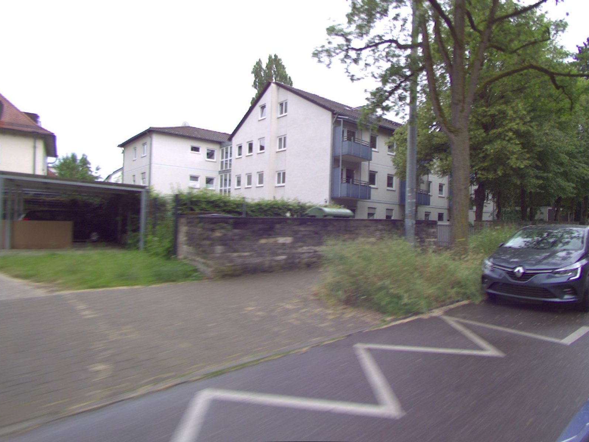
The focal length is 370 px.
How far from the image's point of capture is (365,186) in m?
25.7

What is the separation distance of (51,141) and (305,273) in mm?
33955

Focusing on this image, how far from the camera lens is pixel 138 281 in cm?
760

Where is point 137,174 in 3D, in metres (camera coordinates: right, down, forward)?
(-15.51, -4.42, 36.82)

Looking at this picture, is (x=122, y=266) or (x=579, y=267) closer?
(x=579, y=267)

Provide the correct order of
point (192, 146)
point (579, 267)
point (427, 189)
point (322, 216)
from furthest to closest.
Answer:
1. point (192, 146)
2. point (427, 189)
3. point (322, 216)
4. point (579, 267)

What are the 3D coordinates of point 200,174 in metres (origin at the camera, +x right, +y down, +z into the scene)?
(-9.26, -4.45, 36.20)

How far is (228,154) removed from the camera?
36.0 m

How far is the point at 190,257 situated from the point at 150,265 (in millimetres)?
945

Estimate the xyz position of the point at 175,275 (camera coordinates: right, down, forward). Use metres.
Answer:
(-2.60, 1.15, 8.10)

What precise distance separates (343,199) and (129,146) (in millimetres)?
25851

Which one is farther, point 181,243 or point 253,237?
point 181,243

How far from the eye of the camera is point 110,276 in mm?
7761

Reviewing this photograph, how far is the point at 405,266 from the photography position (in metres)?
6.95

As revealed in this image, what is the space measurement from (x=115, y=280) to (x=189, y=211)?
3796 millimetres

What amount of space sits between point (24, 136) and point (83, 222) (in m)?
18.0

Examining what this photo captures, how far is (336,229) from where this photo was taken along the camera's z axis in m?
10.7

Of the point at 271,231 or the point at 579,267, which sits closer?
the point at 579,267

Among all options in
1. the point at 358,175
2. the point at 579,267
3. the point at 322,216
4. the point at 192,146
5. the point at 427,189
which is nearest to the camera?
the point at 579,267

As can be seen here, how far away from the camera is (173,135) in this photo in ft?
113

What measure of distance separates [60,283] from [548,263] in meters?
9.10

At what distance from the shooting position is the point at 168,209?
11.1 meters

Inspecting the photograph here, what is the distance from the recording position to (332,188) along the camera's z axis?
82.7 ft
